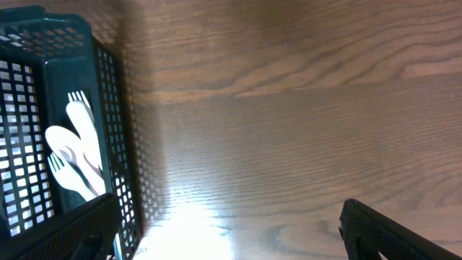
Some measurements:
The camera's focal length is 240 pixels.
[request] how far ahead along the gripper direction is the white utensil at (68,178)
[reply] About 163 mm.
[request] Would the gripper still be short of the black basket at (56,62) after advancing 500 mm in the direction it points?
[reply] No.
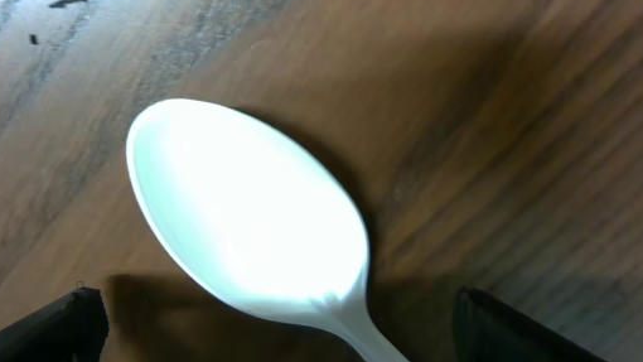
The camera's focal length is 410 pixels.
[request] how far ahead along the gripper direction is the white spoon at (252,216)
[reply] About 10 mm.
